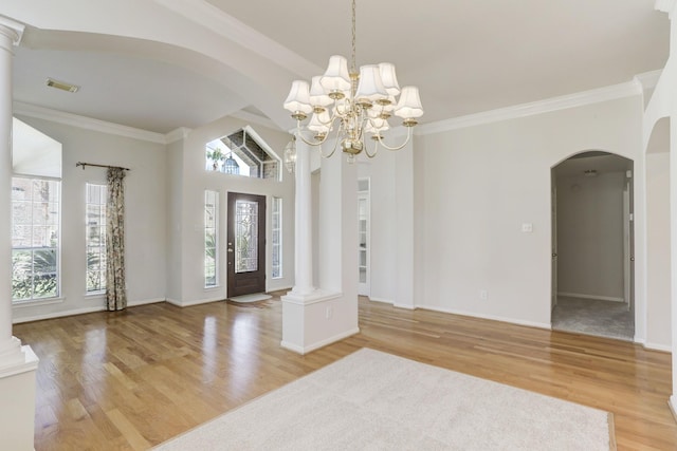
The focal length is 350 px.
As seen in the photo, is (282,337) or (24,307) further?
(24,307)

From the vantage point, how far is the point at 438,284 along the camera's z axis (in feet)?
18.6

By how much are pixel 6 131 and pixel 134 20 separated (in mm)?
1166

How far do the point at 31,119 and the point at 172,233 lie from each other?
2615mm

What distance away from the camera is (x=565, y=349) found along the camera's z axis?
12.9 feet

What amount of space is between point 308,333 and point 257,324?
1.38 m

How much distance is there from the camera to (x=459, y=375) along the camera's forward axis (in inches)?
126

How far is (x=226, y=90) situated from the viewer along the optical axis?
455cm

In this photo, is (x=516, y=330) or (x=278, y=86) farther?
(x=516, y=330)

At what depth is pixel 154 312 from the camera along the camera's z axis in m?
5.71

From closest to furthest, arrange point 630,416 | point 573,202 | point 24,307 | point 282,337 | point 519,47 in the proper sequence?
1. point 630,416
2. point 519,47
3. point 282,337
4. point 24,307
5. point 573,202

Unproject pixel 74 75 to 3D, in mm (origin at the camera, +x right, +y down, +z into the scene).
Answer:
(-3096, -1762, 4047)

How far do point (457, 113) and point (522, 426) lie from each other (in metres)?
4.24

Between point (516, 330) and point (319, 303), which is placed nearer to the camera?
point (319, 303)

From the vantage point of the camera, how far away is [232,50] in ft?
10.3

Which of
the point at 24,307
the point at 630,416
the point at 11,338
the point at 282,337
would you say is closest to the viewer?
the point at 11,338

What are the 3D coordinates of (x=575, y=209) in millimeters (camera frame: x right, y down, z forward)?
(4942, -330, 7180)

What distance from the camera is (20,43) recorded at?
7.61ft

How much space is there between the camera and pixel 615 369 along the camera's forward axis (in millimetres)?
3357

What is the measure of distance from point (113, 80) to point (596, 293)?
8910 millimetres

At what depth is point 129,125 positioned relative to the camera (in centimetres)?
598

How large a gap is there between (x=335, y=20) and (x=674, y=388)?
3.95 meters

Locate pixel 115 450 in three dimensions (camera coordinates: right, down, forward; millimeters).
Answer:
(-1378, 1394, 2135)
